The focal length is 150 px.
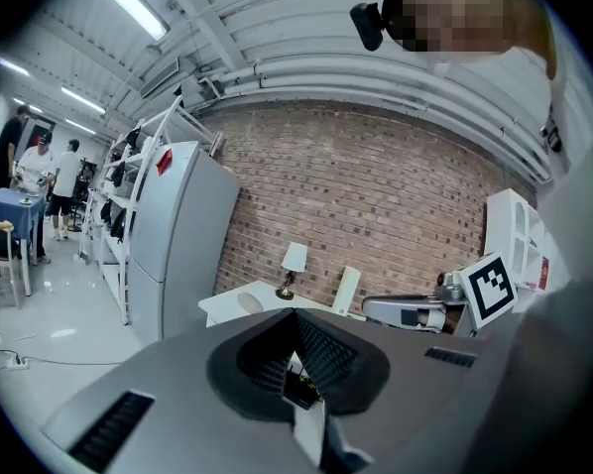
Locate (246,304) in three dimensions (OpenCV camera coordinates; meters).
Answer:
(-0.247, 0.336, 0.689)

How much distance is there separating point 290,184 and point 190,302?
48.06 inches

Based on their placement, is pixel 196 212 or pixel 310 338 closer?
pixel 310 338

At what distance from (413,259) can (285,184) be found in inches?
44.80

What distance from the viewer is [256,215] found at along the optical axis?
122.7cm

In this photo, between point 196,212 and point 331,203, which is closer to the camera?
point 196,212

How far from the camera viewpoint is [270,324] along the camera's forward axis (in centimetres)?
8.0

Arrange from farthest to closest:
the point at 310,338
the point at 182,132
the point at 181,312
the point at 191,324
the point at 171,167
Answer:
the point at 182,132 > the point at 191,324 > the point at 181,312 > the point at 171,167 > the point at 310,338

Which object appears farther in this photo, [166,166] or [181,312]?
[181,312]

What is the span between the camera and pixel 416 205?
0.938 m

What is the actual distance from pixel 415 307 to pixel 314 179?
1128mm

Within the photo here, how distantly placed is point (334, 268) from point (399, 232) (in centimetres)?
54.0

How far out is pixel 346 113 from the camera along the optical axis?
1.108 meters

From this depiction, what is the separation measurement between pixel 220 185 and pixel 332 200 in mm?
830

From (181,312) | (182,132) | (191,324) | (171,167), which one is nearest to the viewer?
(171,167)

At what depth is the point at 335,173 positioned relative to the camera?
1097 mm

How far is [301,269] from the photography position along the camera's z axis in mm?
965

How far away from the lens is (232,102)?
4.788 ft

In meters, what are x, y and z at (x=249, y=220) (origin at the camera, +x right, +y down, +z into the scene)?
(-0.399, -0.138, 1.238)

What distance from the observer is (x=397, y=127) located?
99.7cm

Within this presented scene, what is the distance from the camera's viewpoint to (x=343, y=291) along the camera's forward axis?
0.806m

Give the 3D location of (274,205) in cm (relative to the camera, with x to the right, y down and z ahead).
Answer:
(-18.1, -25.3, 119.5)

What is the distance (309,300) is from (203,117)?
2.600m
